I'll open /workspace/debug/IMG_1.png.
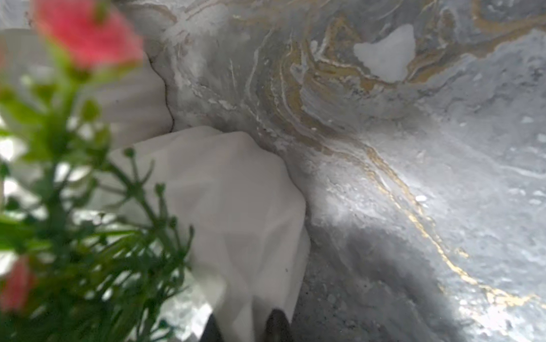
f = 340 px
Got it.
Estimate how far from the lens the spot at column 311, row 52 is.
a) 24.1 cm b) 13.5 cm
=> b
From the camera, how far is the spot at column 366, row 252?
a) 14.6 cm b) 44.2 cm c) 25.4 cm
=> a
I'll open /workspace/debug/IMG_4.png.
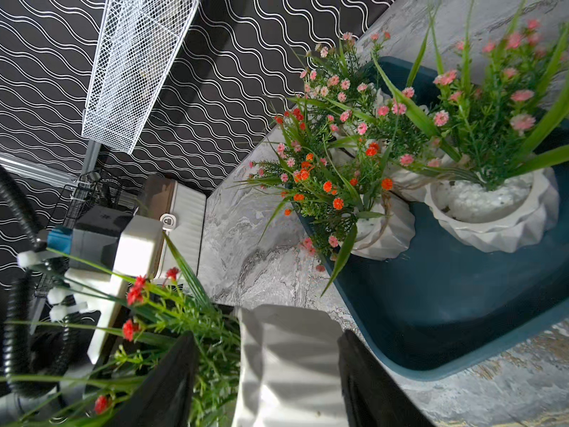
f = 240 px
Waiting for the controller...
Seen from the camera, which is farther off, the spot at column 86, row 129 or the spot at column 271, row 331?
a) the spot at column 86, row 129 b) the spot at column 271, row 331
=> a
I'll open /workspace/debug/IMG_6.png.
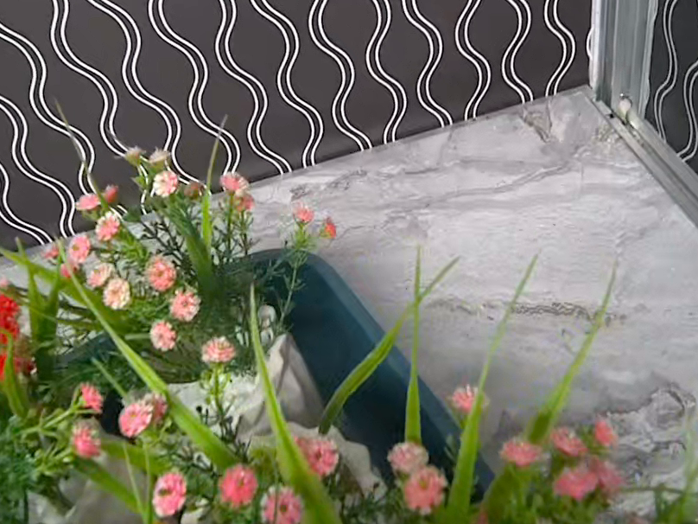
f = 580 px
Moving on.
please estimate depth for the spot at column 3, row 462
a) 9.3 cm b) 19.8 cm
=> b
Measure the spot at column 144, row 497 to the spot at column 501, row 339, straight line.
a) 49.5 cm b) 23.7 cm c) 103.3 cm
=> b
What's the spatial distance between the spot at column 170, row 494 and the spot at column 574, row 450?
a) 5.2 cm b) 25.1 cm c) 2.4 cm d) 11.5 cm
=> d
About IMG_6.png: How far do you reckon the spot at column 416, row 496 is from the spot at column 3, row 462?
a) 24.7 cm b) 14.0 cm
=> b
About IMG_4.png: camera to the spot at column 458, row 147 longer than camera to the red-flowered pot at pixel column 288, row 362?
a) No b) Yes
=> b
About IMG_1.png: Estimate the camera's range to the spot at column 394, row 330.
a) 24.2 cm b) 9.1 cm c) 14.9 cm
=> c
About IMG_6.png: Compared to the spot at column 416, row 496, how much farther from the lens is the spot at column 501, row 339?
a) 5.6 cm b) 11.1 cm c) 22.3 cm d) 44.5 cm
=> c
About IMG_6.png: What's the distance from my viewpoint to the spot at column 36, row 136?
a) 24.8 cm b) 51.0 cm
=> b
